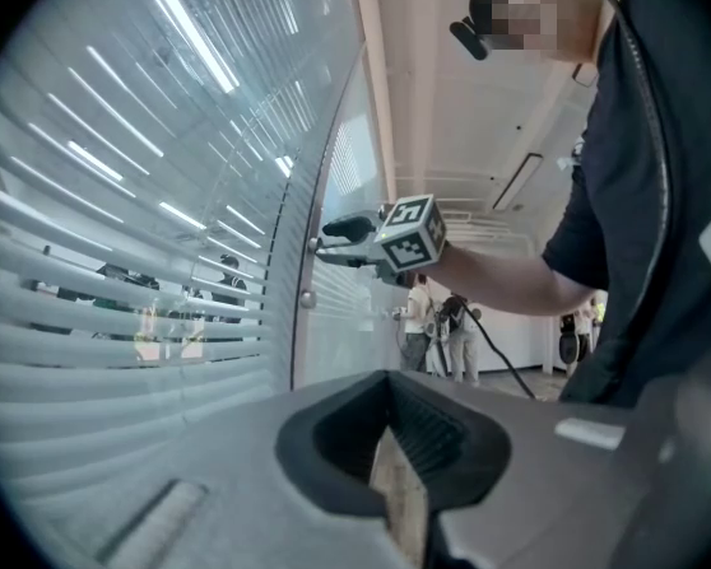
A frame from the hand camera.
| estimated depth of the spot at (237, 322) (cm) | 21 |
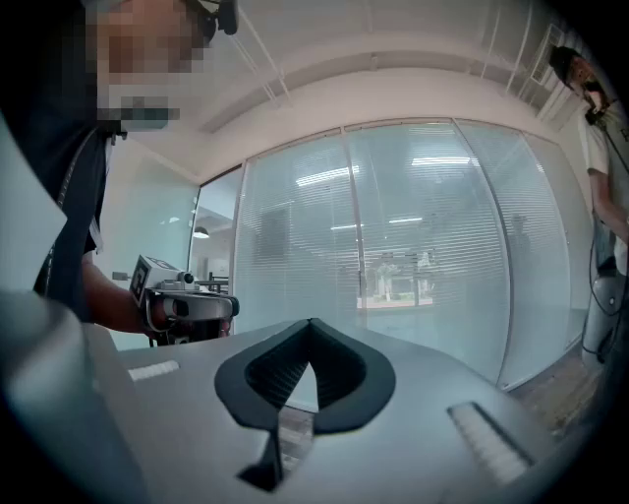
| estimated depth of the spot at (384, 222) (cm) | 87 |
